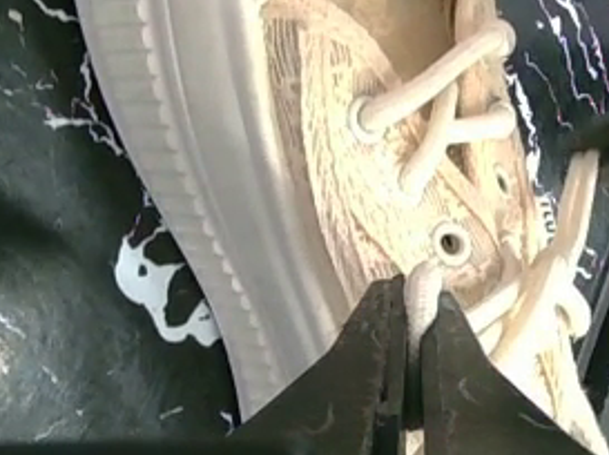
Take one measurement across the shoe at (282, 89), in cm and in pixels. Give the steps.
True size ≈ 8.7 cm
Endpoints: (128, 151), (493, 7)
Size in the image = √((493 - 128)² + (151 - 7)²) = 392 px
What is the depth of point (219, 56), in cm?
14.6
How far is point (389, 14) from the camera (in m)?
0.20
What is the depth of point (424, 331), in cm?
12.2
